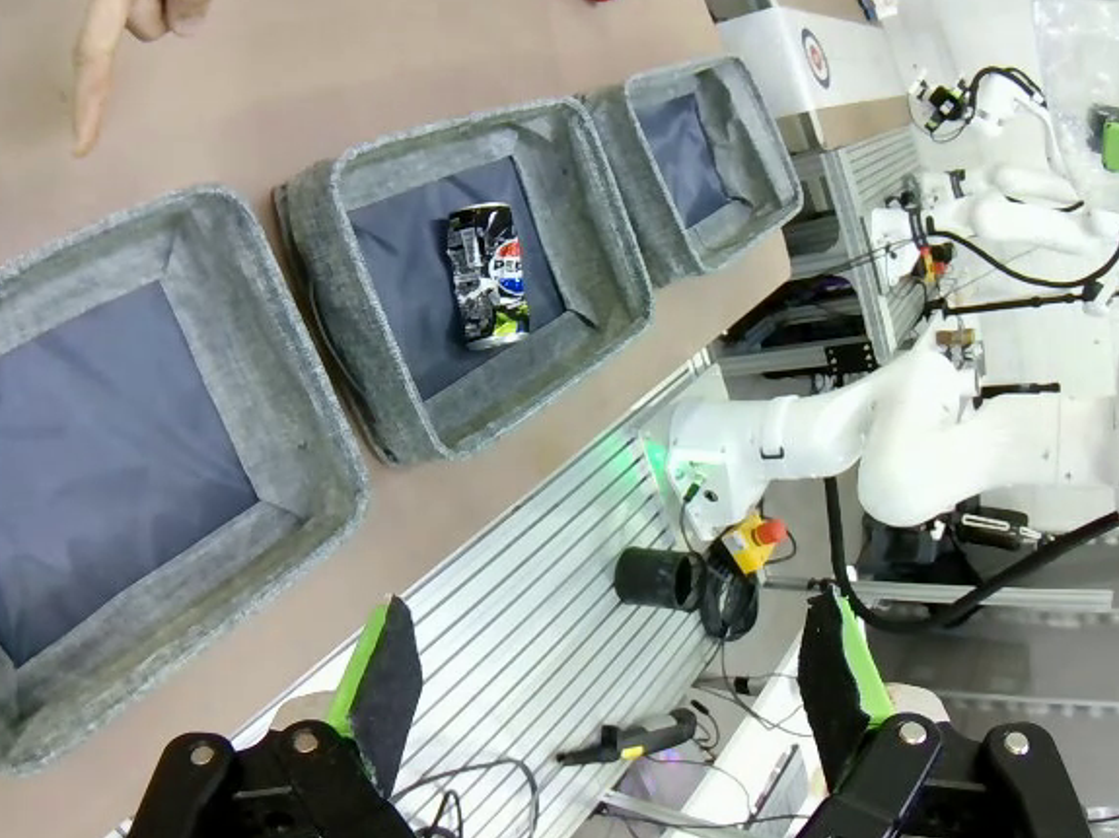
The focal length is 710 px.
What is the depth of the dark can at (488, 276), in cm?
56.3
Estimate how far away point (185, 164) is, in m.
0.400
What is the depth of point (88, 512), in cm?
35.1
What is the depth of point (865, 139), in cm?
191.5
